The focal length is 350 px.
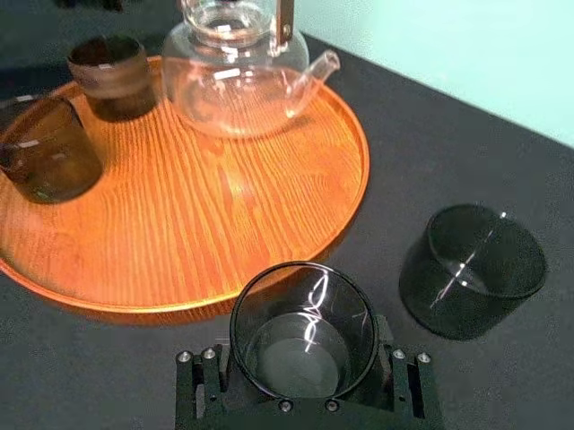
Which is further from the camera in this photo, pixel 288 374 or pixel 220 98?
pixel 220 98

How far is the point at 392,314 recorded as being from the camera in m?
0.231

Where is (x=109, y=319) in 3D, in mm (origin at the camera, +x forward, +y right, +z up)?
(218, -111, -61)

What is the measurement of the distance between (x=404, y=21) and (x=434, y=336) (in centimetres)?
35.9

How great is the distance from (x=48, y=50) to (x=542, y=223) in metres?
0.599

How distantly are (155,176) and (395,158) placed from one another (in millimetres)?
218

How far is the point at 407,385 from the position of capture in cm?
14.4

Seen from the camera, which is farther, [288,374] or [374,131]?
[374,131]

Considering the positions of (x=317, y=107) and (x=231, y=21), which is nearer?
(x=231, y=21)

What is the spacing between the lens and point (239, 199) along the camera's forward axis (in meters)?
0.291

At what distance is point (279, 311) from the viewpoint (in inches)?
7.80

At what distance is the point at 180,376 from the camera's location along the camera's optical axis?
0.477ft

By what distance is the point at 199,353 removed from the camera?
0.696ft

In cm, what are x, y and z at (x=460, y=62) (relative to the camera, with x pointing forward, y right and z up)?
(38.8, 19.0, 17.6)

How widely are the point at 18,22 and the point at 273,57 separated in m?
0.469

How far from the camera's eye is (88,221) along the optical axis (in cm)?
27.2

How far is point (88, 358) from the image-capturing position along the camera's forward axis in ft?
0.686
